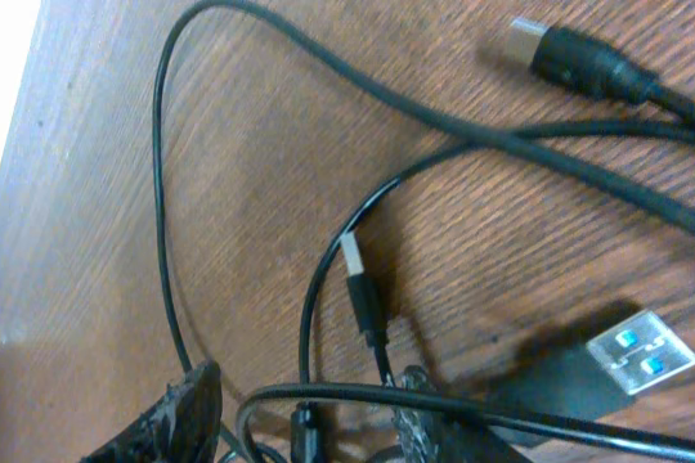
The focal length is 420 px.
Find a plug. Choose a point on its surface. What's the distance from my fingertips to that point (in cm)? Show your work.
Where the fingertips would meet: at (313, 384), depth ~ 9.5 cm
Plug: at (573, 59), depth ~ 8.2 cm
Forward = object depth - fingertip depth = 8.2 - 9.5 = -1.3 cm
Right of the fingertips ~ 5.1 cm
Down from the fingertips ~ -6.9 cm
Total distance = sqrt(forward**2 + right**2 + down**2) = sqrt((-1.3)**2 + 5.1**2 + (-6.9)**2) = 8.7 cm
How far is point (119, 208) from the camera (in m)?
0.253
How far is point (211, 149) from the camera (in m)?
0.186
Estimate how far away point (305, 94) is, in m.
0.147
